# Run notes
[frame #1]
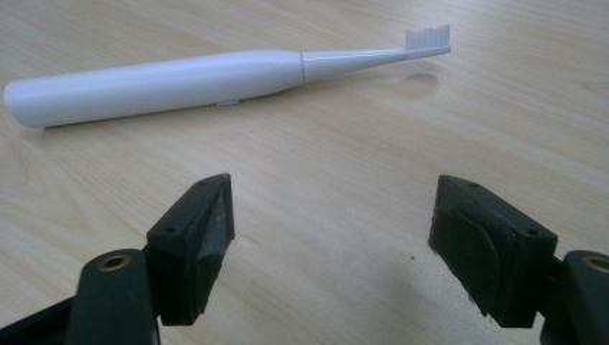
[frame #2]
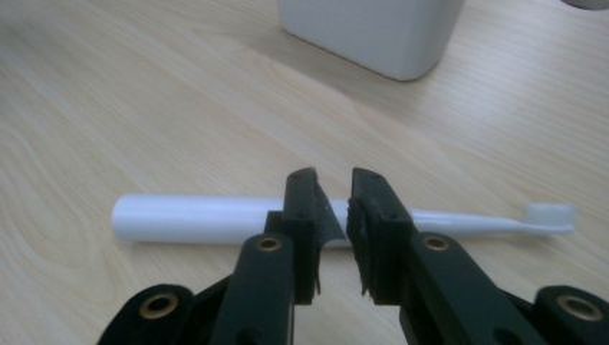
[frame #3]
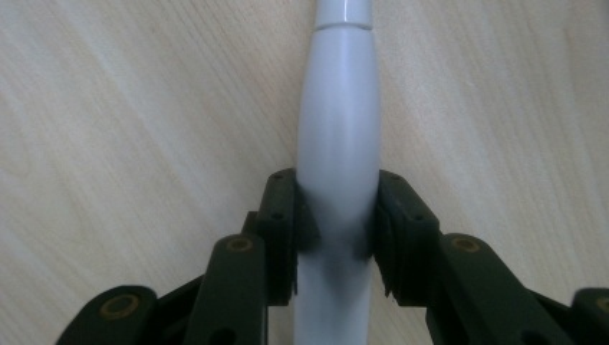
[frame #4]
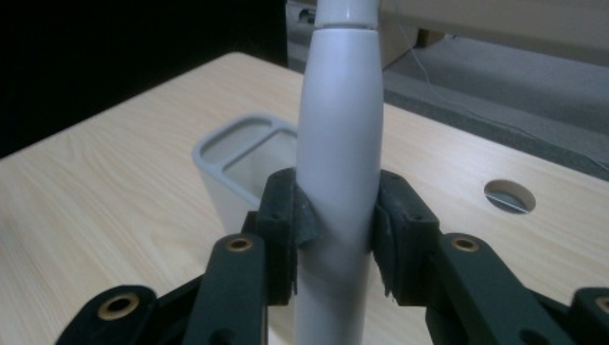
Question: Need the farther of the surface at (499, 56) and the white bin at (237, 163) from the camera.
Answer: surface at (499, 56)

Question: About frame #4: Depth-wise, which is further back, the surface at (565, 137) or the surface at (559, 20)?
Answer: surface at (565, 137)

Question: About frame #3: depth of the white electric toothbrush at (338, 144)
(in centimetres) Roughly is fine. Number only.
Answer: 8

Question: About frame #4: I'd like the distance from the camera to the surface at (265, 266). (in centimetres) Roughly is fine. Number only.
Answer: 6

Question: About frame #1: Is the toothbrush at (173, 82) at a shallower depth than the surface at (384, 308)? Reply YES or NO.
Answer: NO

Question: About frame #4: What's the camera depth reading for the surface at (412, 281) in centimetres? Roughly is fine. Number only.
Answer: 8

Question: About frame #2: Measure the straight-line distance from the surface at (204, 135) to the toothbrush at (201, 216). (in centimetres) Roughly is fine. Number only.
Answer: 8

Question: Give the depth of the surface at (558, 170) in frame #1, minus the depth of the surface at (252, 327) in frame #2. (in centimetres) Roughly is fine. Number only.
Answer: 10

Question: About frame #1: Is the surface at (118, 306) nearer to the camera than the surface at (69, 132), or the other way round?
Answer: surface at (118, 306)

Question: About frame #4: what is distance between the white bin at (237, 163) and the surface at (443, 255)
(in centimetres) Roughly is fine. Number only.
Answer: 19

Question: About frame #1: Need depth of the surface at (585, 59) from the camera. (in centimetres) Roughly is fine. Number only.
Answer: 18

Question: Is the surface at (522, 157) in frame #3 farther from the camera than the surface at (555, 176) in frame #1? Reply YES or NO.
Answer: NO

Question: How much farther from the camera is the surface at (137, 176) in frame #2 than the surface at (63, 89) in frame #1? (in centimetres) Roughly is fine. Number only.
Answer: 4

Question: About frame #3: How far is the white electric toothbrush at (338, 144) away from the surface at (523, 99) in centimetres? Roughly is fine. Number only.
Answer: 7

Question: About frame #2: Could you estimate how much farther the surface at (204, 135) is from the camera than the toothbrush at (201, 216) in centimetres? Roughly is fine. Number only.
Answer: 6

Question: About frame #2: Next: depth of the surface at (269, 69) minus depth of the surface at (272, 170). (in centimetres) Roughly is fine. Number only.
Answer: 6

